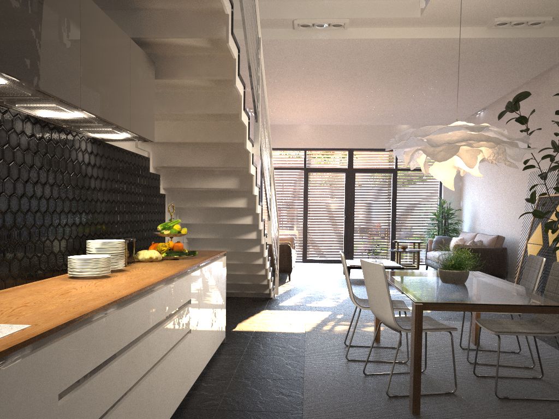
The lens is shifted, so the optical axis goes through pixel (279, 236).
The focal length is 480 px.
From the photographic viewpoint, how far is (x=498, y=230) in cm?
957

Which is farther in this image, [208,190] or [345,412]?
[208,190]

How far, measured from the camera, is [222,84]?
11.1ft

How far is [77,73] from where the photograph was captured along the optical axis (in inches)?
84.2

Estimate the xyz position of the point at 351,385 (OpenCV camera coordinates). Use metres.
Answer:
(0.52, 1.09, 3.51)

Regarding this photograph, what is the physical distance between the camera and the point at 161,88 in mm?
3522

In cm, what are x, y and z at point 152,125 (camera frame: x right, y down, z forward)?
(-83, -73, 317)

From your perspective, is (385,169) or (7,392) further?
(385,169)

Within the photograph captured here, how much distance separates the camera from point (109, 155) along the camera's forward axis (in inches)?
131

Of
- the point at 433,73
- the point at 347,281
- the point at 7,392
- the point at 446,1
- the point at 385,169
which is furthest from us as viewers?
the point at 385,169

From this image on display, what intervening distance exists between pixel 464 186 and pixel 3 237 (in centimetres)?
1118

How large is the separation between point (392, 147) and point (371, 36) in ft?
9.41

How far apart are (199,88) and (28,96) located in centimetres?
168

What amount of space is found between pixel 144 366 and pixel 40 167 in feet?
3.75

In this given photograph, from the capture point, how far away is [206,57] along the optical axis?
326 cm

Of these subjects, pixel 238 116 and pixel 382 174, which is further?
pixel 382 174

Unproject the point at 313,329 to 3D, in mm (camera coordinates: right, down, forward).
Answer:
(361, 1007, 5192)

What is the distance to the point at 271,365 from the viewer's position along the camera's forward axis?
398 cm

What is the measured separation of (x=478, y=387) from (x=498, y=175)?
711 cm

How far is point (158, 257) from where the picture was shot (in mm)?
3467

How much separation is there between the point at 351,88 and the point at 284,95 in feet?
4.20

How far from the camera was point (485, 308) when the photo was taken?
3015 mm

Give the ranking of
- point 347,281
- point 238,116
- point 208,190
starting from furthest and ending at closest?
point 208,190
point 347,281
point 238,116
